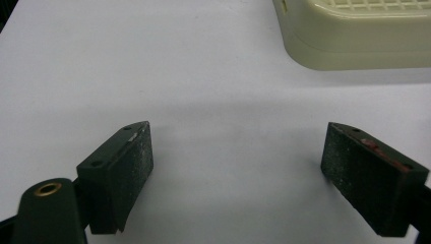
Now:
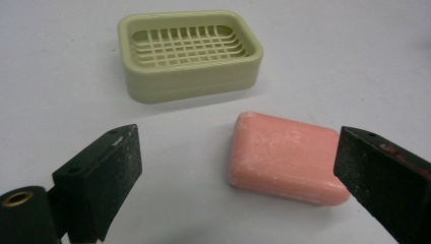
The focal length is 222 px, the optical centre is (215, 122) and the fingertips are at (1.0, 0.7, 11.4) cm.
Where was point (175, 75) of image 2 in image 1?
[392, 27]
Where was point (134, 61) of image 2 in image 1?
[325, 2]
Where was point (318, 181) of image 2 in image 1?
out of view
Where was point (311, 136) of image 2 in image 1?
out of view
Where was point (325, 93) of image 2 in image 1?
out of view
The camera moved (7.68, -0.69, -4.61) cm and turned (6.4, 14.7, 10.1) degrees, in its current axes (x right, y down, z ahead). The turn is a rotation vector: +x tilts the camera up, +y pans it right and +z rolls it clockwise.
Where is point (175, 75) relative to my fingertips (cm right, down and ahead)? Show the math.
Same point in image 1: (392, 27)
Lens distortion: small
With the camera's turn undone = (392, 27) rotated by (-6.4, -14.7, -10.1) degrees = (295, 46)
Shift in x = 295 - 175 = 120 px
Pixels from centre = 295 - 215 = 80 px
Depth = (focal length · move right - pixels from centre · move ahead) / shift = (222 · 7.68 - 80 · (-4.61)) / 120 = (1704.96 - (-368.8)) / 120 = 2073.76 / 120 = 17.3 cm
Right of the camera = (x - centre x) · depth / focal length = (175 - 215) · 17.3 / 222 = -3.1 cm
Down from the camera = (y - centre y) · depth / focal length = (75 - 122) · 17.3 / 222 = -3.7 cm
From the fingertips = (right, down, depth) - fingertips = (-3.1, -3.7, 17.3) - (1.0, 0.7, 11.4) = (-4.1, -4.4, 5.9) cm
Between the fingers? no
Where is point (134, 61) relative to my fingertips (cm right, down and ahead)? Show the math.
Same point in image 1: (325, 2)
Lens distortion: small
With the camera's turn undone = (325, 2) rotated by (-6.4, -14.7, -10.1) degrees = (240, 29)
Shift in x = 240 - 134 = 106 px
Pixels from centre = 240 - 215 = 25 px
Depth = (focal length · move right - pixels from centre · move ahead) / shift = (222 · 7.68 - 25 · (-4.61)) / 106 = (1704.96 - (-115.25)) / 106 = 1820.21 / 106 = 17.2 cm
Right of the camera = (x - centre x) · depth / focal length = (134 - 215) · 17.2 / 222 = -6.3 cm
Down from the camera = (y - centre y) · depth / focal length = (61 - 122) · 17.2 / 222 = -4.7 cm
From the fingertips = (right, down, depth) - fingertips = (-6.3, -4.7, 17.2) - (1.0, 0.7, 11.4) = (-7.3, -5.4, 5.8) cm
Between the fingers? no
